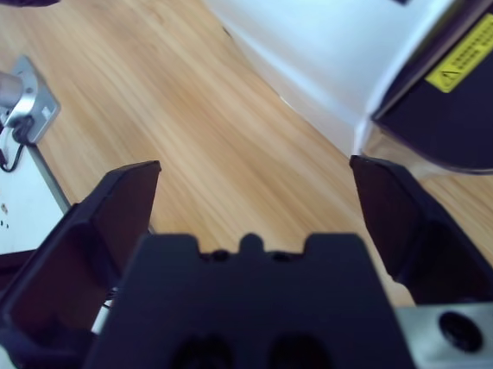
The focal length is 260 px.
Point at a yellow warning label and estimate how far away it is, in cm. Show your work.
Location: (469, 56)
Endpoints: (458, 44), (479, 63)
Size in the image = √((479 - 458)² + (63 - 44)²) = 28 px
True size ≈ 1.4 cm
Distance from the camera = focal length · true size / size in the image = 260 · 1.4 / 28 = 13.0 cm
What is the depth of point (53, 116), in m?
0.48
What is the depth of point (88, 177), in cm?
44.4
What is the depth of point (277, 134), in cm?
33.5
